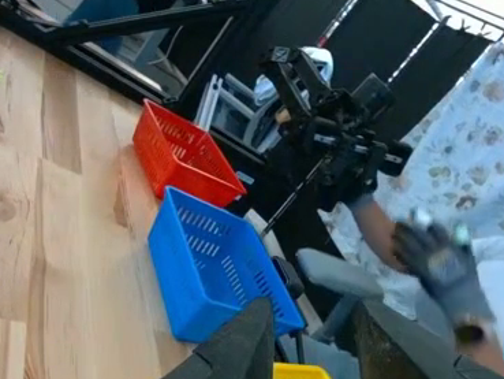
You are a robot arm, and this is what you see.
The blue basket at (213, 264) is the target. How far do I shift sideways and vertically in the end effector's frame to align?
left: 8.3 cm; down: 13.1 cm
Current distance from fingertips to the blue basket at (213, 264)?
38.3 cm
